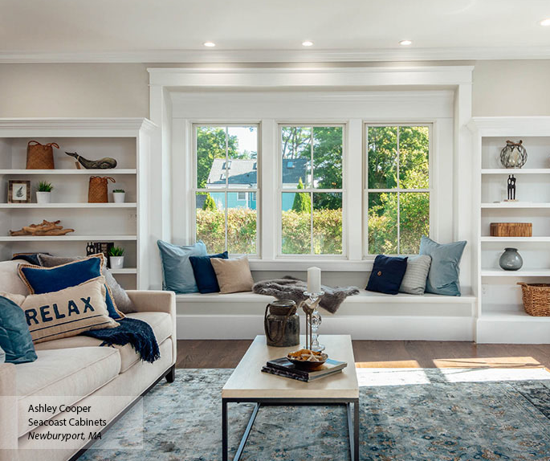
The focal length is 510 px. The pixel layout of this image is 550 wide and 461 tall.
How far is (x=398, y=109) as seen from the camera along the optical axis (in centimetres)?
531

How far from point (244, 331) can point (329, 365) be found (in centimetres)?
246

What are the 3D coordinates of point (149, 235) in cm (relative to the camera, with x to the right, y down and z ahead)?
(-124, 5, 508)

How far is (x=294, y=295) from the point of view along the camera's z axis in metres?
4.69

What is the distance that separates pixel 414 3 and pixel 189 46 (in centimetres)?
211

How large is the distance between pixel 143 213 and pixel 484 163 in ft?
11.1

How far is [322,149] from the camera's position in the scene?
548 cm

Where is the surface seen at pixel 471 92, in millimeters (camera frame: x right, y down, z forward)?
(1917, -1342, 4991)

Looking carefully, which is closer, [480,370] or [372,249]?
[480,370]

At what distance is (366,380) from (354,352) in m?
0.81

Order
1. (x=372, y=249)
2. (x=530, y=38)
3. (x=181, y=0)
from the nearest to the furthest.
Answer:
(x=181, y=0), (x=530, y=38), (x=372, y=249)

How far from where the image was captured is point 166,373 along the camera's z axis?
346 cm

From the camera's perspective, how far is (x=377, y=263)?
5.09 meters

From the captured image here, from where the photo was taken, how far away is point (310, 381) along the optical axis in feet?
7.73

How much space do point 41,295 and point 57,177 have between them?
2705 mm

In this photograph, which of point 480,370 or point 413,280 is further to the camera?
point 413,280

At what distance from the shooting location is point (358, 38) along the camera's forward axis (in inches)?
181

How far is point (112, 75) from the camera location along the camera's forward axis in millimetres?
5082

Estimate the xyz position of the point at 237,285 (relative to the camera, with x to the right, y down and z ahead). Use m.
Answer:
(-0.37, 0.54, 5.01)

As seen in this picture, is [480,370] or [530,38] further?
[530,38]

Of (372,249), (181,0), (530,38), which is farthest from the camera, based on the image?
(372,249)

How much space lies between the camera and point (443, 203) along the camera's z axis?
207 inches

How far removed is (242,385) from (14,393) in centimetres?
93
